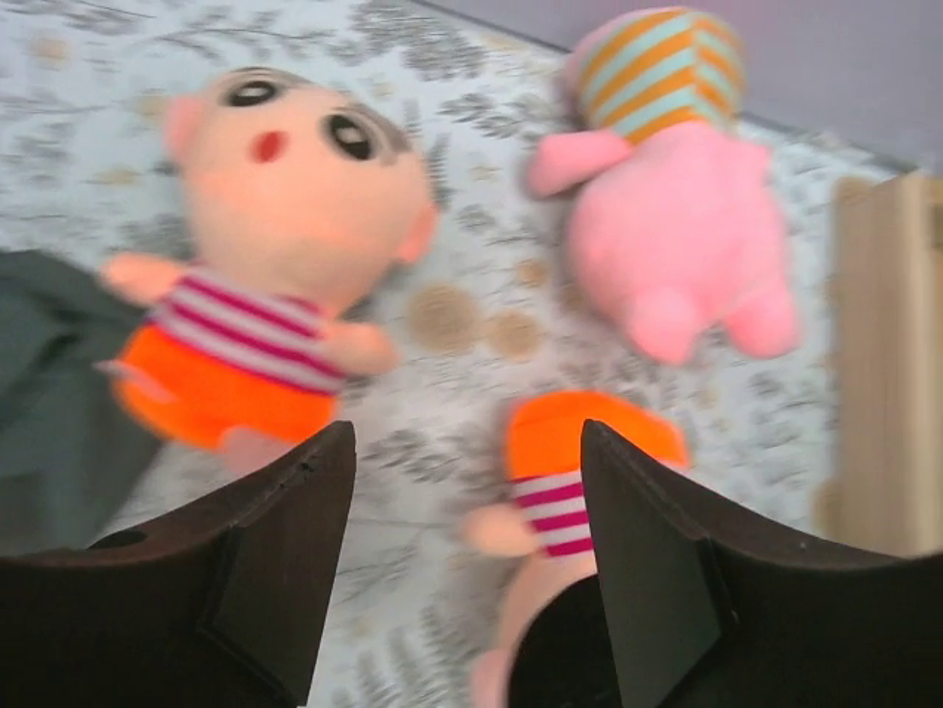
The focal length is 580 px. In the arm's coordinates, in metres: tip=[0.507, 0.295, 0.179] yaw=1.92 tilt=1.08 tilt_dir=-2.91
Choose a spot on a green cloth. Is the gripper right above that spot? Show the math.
Green cloth: at (74, 456)
Going straight down, the gripper lands at: (408, 456)
Error right in the picture ≈ -0.154 m
Error up in the picture ≈ -0.001 m
Picture right, in the arm's axes = (cos(yaw), sin(yaw)) = (cos(1.92), sin(1.92)) = (-0.342, 0.940)
Picture up, in the arm's axes = (-sin(yaw), cos(yaw)) = (-0.940, -0.342)
Move = error right × picture right + error up × picture up = -0.154 × (-0.342, 0.940) + (-0.001) × (-0.940, -0.342) = (0.054, -0.144) m
New position = tip + move = (0.507, 0.295) + (0.054, -0.144) = (0.561, 0.151) m
Length of the move = √(0.054² + (-0.144)²) = 0.154 m
Lined up (within 0.02 m)? 0.154 ≥ 0.02, so no
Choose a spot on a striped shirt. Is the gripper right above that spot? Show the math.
Striped shirt: at (267, 335)
Going straight down, the gripper lands at: (408, 456)
Error right in the picture ≈ -0.063 m
Error up in the picture ≈ 0.044 m
Picture right, in the arm's axes = (cos(yaw), sin(yaw)) = (cos(1.92), sin(1.92)) = (-0.342, 0.940)
Picture up, in the arm's axes = (-sin(yaw), cos(yaw)) = (-0.940, -0.342)
Move = error right × picture right + error up × picture up = -0.063 × (-0.342, 0.940) + 0.044 × (-0.940, -0.342) = (-0.020, -0.074) m
New position = tip + move = (0.507, 0.295) + (-0.020, -0.074) = (0.487, 0.221) m
Length of the move = √((-0.020)² + (-0.074)²) = 0.077 m
Lined up (within 0.02 m)? 0.077 ≥ 0.02, so no
